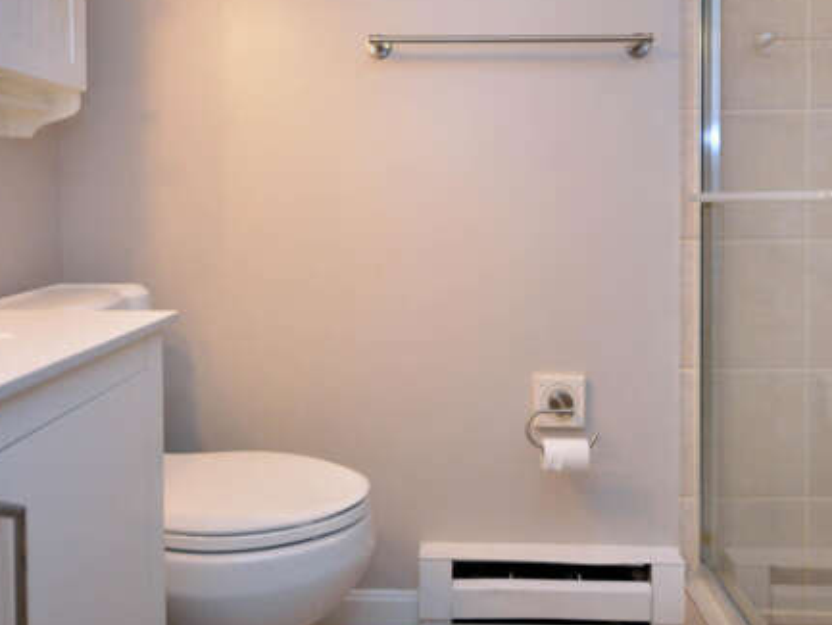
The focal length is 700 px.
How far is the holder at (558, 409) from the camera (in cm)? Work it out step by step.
Endpoints: (549, 395), (593, 448)
Physical span ≈ 15.9 cm
Apparent span = √((593 - 549)² + (448 - 395)²) = 69 px
Distance = focal length · physical span / apparent span = 700 · 15.9 / 69 = 161.3 cm
